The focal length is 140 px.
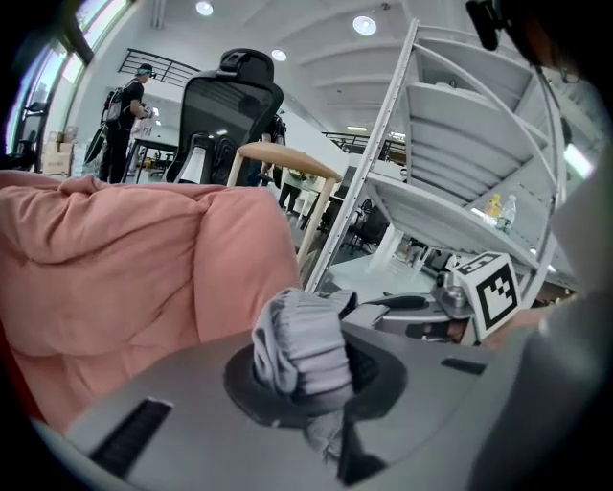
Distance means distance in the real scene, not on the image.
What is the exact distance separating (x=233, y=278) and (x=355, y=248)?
9.659ft

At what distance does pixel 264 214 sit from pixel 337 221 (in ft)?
0.891

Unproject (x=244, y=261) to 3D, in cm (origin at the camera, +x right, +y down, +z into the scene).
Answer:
(-8.5, 2.1, 18.3)

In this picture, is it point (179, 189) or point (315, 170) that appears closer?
point (179, 189)

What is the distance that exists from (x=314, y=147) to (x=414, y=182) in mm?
3640

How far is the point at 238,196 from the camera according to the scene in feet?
0.696

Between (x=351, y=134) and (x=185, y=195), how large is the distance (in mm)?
6974

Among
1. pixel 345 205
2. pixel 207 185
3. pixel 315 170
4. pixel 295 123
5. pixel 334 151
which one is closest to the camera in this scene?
pixel 207 185

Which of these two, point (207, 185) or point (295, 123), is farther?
point (295, 123)

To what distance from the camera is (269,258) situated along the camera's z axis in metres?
0.195

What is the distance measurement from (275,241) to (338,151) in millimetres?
4336

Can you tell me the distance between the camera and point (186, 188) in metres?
0.175

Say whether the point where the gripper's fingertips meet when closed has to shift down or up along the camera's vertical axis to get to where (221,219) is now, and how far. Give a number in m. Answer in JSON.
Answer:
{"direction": "up", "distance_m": 0.093}

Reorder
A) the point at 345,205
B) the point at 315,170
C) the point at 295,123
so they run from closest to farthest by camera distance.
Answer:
the point at 315,170 → the point at 345,205 → the point at 295,123

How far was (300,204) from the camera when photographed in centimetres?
395.7

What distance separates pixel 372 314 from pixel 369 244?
118.07 inches

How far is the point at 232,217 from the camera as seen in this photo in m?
0.196

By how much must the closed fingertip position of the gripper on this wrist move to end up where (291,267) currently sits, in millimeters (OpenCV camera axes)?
(-33, -22, 104)

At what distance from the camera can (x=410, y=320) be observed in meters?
0.126

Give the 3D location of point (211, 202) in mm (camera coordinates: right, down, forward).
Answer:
(-150, -67, 193)

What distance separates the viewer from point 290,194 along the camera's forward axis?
379.2 cm

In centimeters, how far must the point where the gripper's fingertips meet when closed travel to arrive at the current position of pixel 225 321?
14.4

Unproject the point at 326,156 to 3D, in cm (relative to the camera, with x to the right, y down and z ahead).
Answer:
(50.0, -250.6, 366.6)

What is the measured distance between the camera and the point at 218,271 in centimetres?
17.5

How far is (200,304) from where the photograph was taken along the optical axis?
0.557 ft

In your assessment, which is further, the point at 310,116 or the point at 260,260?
the point at 310,116

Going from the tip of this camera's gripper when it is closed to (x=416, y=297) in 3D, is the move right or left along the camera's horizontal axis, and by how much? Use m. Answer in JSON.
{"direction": "right", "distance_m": 0.139}
